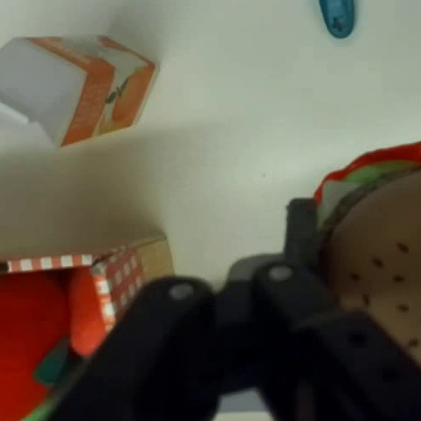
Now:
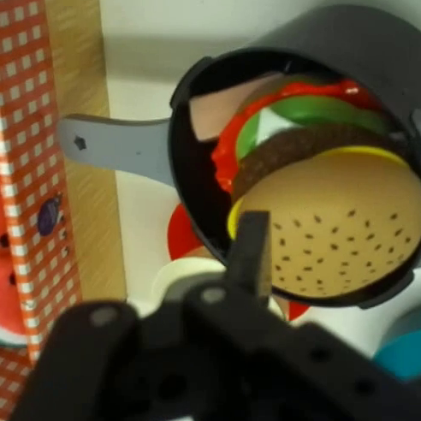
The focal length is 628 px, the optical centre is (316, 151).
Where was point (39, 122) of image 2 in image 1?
hidden
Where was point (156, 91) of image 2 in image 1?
hidden
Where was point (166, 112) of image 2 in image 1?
hidden
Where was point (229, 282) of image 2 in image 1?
on the gripper
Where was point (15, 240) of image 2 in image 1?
out of view
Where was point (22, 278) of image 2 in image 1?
out of view
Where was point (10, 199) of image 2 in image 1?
out of view
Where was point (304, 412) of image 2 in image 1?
on the gripper
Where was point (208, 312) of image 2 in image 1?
on the gripper
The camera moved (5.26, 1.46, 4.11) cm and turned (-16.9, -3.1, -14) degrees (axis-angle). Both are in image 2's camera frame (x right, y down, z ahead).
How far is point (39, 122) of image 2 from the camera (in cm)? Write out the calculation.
In image 1: hidden, so can't triangulate
Depth ≈ 29.9 cm
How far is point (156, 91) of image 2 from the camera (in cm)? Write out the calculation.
In image 1: hidden, so can't triangulate
Depth ≈ 35.6 cm
